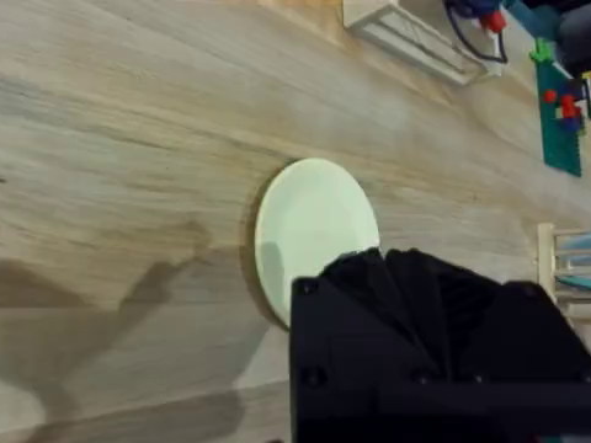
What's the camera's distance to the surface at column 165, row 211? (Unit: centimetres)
21.9cm.
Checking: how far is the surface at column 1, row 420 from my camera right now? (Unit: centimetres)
16.2cm.
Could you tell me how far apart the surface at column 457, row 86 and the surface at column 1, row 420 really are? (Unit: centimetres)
45.6cm.
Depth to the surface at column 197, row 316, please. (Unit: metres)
0.225m.
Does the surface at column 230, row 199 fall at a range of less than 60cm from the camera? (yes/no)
Yes.
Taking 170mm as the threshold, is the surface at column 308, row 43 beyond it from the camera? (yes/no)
Yes.
